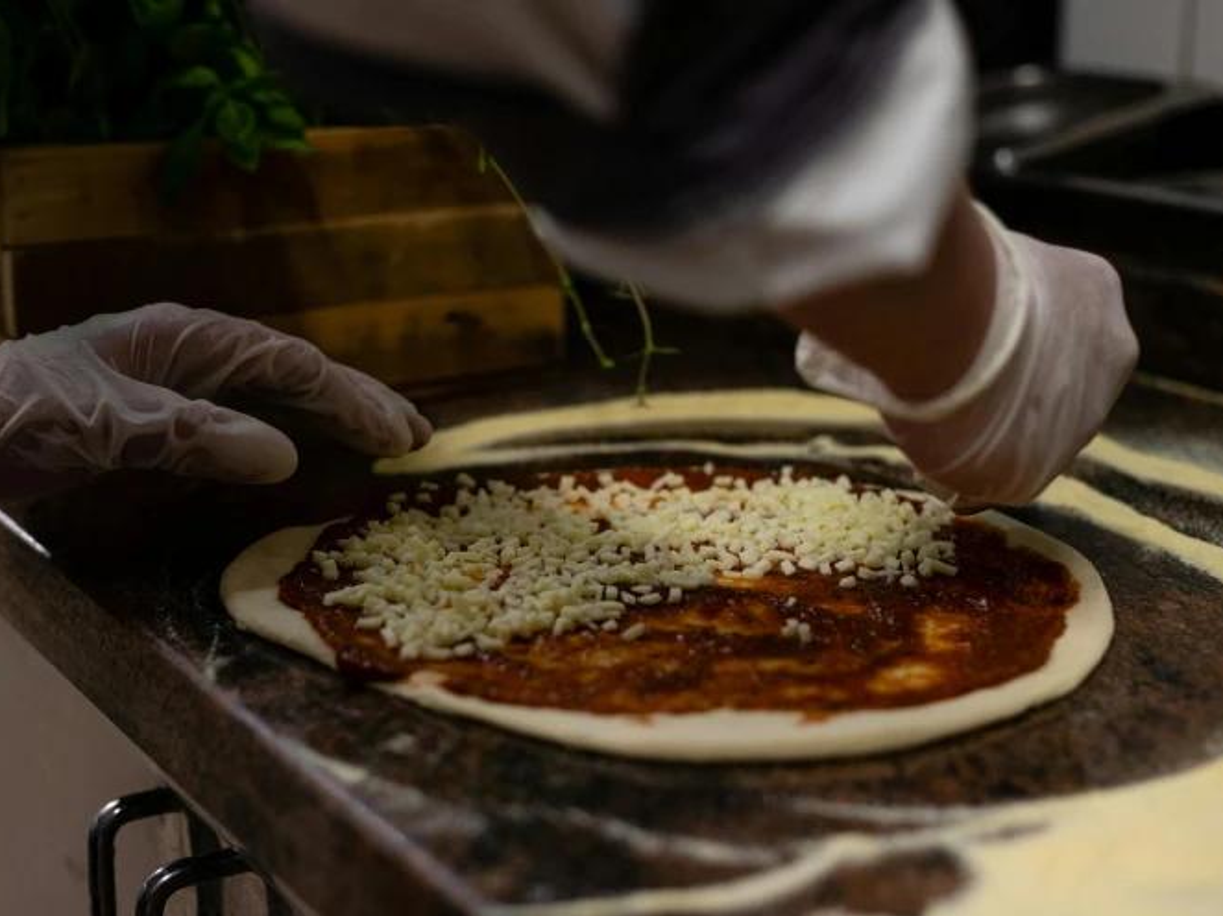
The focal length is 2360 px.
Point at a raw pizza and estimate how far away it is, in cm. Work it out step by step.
Position in the image: (688, 606)
Edge pixels: (222, 584), (1109, 628)
Size in pixels = sqrt((1109 - 222)^2 + (628 - 584)^2) = 888 px
Real size: about 31.5 cm
Distance from the camera = focal length * real size / size in pixels = 2360 * 31.5 / 888 = 83.7 cm
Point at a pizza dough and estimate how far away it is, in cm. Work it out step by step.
Position in the image: (710, 728)
Edge pixels: (230, 610), (1065, 691)
Size in pixels = sqrt((1065 - 230)^2 + (691 - 610)^2) = 839 px
Real size: about 26.9 cm
Distance from the camera = focal length * real size / size in pixels = 2360 * 26.9 / 839 = 75.7 cm
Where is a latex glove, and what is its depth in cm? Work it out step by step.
Position in the image: (1011, 379)
Edge pixels: (908, 453), (1118, 298)
Size in pixels = sqrt((1118 - 908)^2 + (453 - 298)^2) = 261 px
Real size: about 8.9 cm
Distance from the camera = focal length * real size / size in pixels = 2360 * 8.9 / 261 = 80.5 cm
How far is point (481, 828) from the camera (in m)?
0.704
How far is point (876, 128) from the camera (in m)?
0.658
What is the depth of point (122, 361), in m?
0.918
